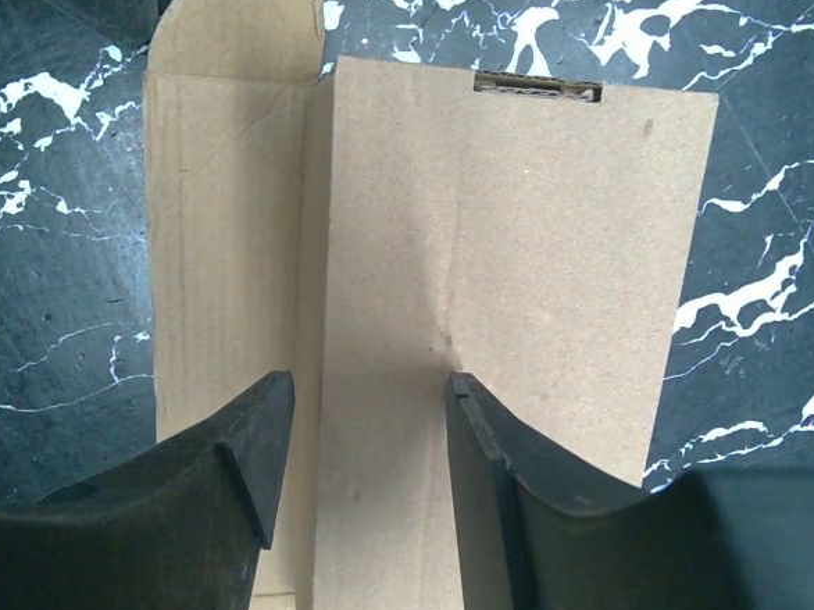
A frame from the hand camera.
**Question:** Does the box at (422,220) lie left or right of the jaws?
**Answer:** Right

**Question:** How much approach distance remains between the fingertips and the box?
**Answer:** 2.1 centimeters

